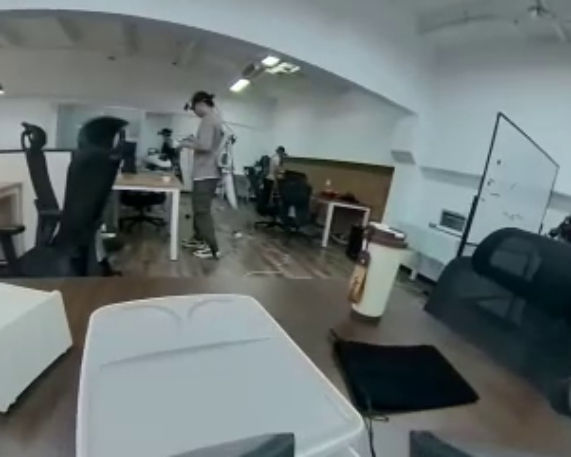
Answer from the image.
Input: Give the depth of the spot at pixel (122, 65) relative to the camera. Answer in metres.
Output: 4.12
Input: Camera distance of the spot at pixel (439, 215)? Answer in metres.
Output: 3.01
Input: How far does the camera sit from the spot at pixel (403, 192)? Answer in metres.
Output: 3.53
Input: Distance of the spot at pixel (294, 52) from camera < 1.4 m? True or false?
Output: False
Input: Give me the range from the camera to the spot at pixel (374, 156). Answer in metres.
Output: 3.88
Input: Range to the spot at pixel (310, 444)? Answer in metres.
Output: 0.17
